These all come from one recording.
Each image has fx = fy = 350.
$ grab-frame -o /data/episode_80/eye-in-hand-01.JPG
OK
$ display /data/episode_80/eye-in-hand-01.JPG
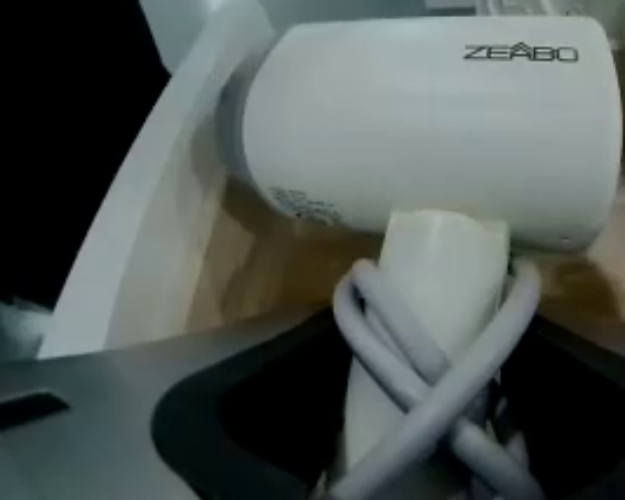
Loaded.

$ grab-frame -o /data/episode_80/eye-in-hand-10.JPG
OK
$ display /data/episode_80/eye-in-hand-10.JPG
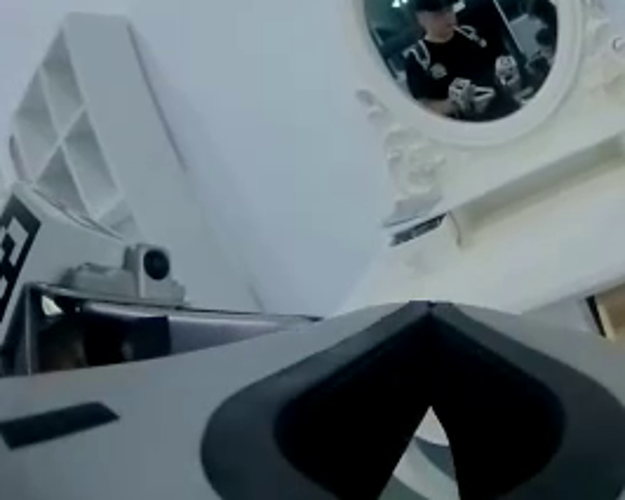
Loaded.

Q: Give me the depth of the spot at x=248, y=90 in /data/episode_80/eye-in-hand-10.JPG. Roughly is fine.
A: The distance between the camera and the spot at x=248, y=90 in /data/episode_80/eye-in-hand-10.JPG comes out to 99 centimetres.
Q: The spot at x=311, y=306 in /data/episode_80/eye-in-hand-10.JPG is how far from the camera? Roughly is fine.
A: Along the camera's viewing axis, the spot at x=311, y=306 in /data/episode_80/eye-in-hand-10.JPG is 123 centimetres out.
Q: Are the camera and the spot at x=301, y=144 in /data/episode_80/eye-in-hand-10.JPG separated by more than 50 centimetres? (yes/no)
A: yes
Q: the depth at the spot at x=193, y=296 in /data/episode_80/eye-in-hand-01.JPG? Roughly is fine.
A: As far as I can tell, the spot at x=193, y=296 in /data/episode_80/eye-in-hand-01.JPG is 15 centimetres from the camera.
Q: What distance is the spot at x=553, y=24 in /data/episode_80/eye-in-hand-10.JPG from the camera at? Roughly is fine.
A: The picture puts the spot at x=553, y=24 in /data/episode_80/eye-in-hand-10.JPG at a depth of 52 centimetres.
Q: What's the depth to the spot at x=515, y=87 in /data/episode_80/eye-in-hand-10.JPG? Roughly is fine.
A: The spot at x=515, y=87 in /data/episode_80/eye-in-hand-10.JPG lies at roughly 64 centimetres from the camera.
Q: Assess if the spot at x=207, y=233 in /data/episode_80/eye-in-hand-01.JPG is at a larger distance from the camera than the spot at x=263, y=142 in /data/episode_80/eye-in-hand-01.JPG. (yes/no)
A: yes
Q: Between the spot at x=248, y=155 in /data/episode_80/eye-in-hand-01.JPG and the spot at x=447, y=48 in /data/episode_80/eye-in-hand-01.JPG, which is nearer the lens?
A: Of the spot at x=248, y=155 in /data/episode_80/eye-in-hand-01.JPG and the spot at x=447, y=48 in /data/episode_80/eye-in-hand-01.JPG, the one nearer the lens is the spot at x=447, y=48 in /data/episode_80/eye-in-hand-01.JPG.
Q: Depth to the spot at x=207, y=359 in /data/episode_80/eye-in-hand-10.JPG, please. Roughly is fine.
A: The camera depth at the spot at x=207, y=359 in /data/episode_80/eye-in-hand-10.JPG is 9 centimetres.
